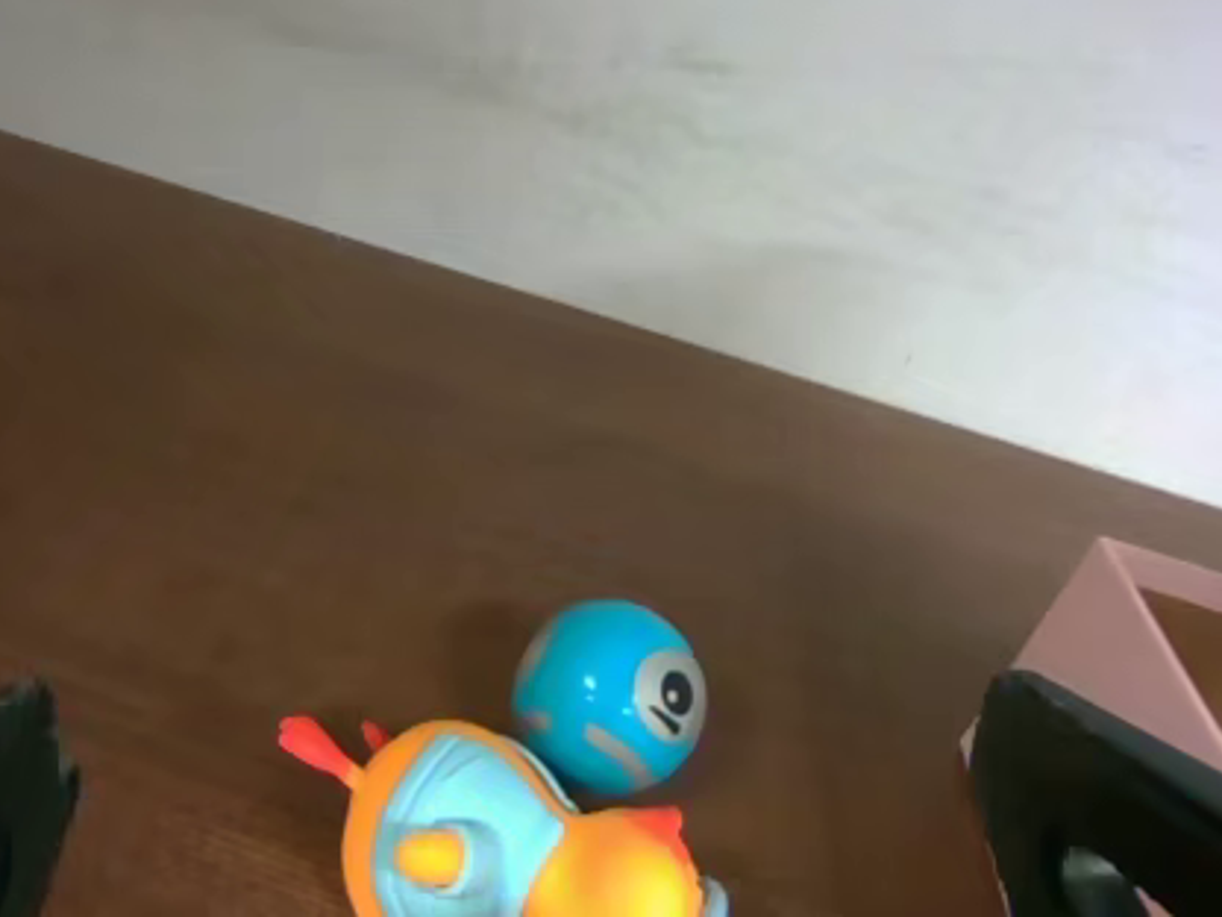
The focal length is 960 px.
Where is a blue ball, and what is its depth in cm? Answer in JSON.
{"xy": [609, 680], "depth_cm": 27.2}
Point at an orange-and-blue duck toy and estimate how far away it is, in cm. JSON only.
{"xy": [474, 844], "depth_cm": 22.0}
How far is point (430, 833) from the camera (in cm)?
22.0
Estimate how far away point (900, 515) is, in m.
0.495
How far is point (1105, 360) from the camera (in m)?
0.576
